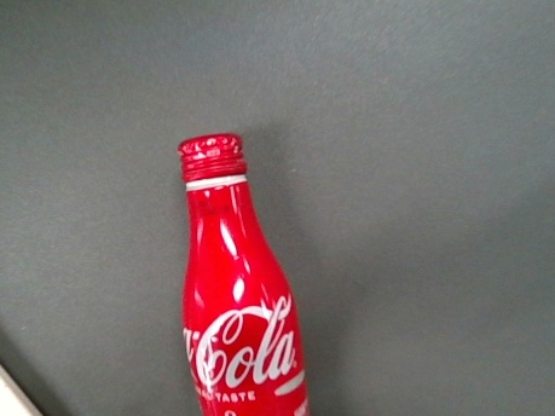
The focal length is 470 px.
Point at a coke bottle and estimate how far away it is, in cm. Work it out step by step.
Location: (242, 331)
Endpoints: (188, 353), (299, 334)
Apparent size = sqrt((299 - 188)^2 + (353 - 334)^2) = 113 px
Real size ≈ 4.9 cm
Distance from the camera = focal length * real size / apparent size = 470 * 4.9 / 113 = 20.4 cm
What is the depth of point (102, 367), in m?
0.247
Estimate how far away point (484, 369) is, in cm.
23.9
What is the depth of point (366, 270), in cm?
23.2
